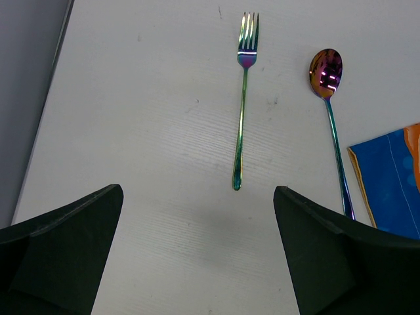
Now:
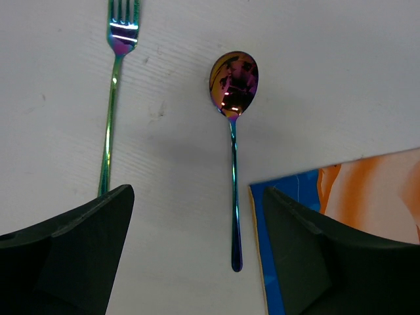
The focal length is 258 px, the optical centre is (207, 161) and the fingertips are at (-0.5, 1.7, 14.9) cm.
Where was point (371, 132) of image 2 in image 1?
out of view
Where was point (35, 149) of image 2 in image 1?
[190, 137]
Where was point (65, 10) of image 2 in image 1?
[212, 48]
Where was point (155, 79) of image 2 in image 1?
[269, 79]
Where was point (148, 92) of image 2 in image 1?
[265, 89]
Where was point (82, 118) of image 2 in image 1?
[222, 112]
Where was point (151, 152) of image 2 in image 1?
[271, 130]
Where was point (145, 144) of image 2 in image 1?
[266, 124]
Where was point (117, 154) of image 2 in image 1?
[247, 134]
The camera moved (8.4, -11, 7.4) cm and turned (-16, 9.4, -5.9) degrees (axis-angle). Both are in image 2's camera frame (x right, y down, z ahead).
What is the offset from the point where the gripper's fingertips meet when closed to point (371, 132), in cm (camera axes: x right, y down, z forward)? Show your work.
Same point in image 1: out of view, so can't triangulate
Depth ≈ 23.4 cm
Right of the camera ≈ 15.1 cm
Down from the camera ≈ -2.7 cm
Offset = (right, down, depth) - fingertips = (15.1, -2.7, 23.4) - (-0.5, 1.7, 14.9) = (15.6, -4.4, 8.5) cm
Between the fingers? no
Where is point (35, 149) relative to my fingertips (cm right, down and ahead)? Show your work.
Same point in image 1: (190, 137)
Lens distortion: small
Corrected for the turn = (190, 137) rotated by (16, -9.4, 5.9) degrees = (150, 55)
Shift in x = 150 - 35 = 115 px
Pixels from centre = 150 - 207 = -57 px
Depth = (focal length * move right - pixels from centre * move ahead) / shift = (258 * 8.4 - (-57) * 7.4) / 115 = (2167.2 - (-421.8)) / 115 = 2589 / 115 = 22.5 cm
Right of the camera ≈ -15.2 cm
Down from the camera ≈ -1.0 cm
Offset = (right, down, depth) - fingertips = (-15.2, -1.0, 22.5) - (-0.5, 1.7, 14.9) = (-14.7, -2.7, 7.6) cm
Between the fingers? no
